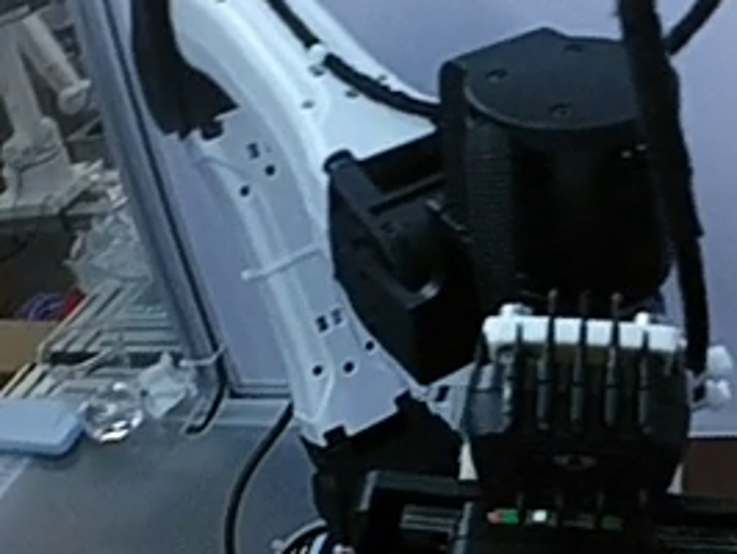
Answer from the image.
In this picture, how far from the camera is the point at (375, 139)?
That's 14.1 inches.
How long would a straight line from the point at (375, 139) to the point at (558, 148) be?
Looks like 5.8 inches.
Need to know how much deeper the point at (162, 414) is than the point at (558, 148).
25.6 inches behind.
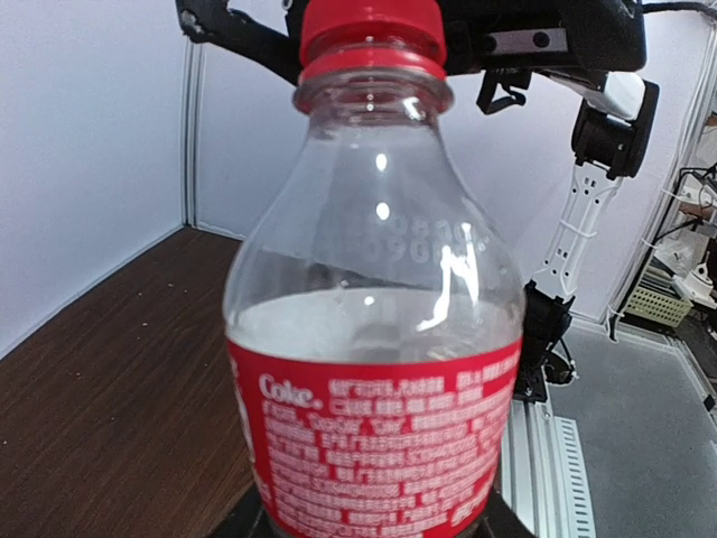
In this picture, how far from the camera is the point at (569, 126)?
That's 23.2 inches.
How long would a straight line from the point at (662, 169) to the point at (569, 126) be?
Looks like 8.6 inches.
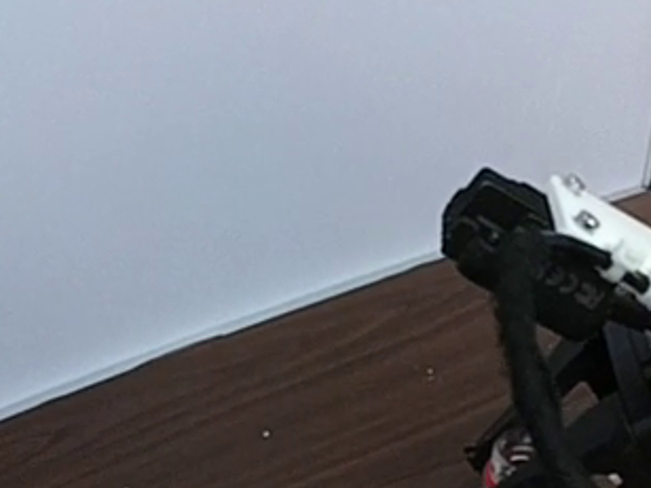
In this picture, how far from the camera is the point at (20, 231)?
That's 20.8 inches.
How long would a straight line from the point at (366, 136) to the point at (146, 201) be?
Looks like 8.3 inches.
